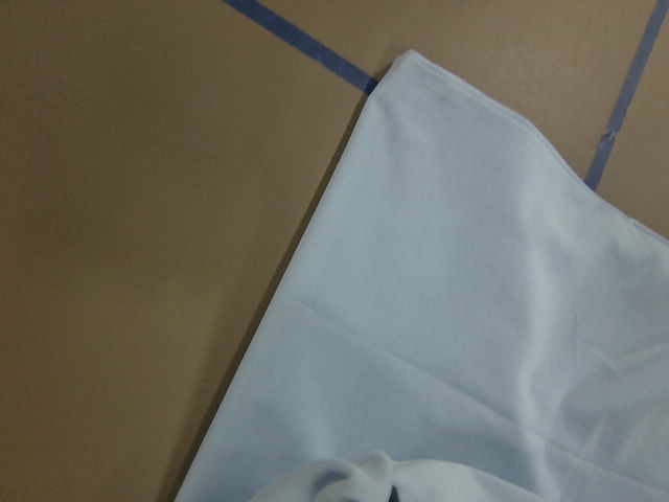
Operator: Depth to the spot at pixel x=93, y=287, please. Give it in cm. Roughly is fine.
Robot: 23 centimeters
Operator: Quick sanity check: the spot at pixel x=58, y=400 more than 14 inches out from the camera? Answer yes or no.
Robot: no
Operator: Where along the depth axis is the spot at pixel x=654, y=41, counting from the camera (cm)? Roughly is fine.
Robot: 31 centimeters
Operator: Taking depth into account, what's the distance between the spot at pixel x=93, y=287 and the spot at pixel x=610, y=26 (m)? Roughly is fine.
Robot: 0.34 meters
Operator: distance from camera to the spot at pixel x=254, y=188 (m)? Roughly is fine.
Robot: 0.24 meters
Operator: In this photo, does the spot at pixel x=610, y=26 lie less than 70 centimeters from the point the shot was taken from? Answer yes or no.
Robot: yes
